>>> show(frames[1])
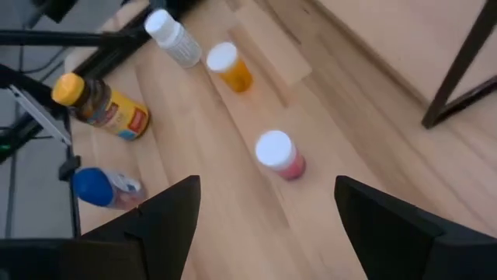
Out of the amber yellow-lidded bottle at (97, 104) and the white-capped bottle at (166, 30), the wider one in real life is the amber yellow-lidded bottle.
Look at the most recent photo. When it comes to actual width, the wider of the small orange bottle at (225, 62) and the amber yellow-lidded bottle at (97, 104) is the amber yellow-lidded bottle.
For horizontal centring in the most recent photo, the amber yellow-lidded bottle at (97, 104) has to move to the right.
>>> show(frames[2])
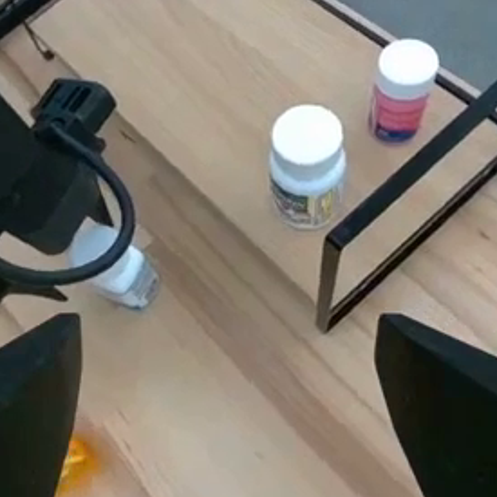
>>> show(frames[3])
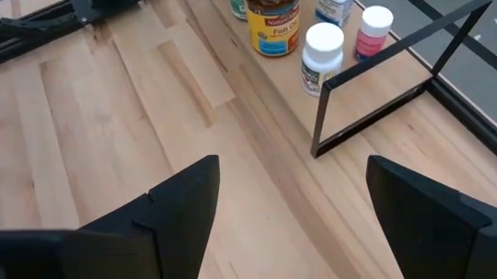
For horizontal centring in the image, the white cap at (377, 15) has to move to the left.
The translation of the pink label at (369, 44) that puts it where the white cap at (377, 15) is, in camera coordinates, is 0 centimetres to the right, 3 centimetres up and 2 centimetres back.
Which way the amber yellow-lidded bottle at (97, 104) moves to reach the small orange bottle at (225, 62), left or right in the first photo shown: right.
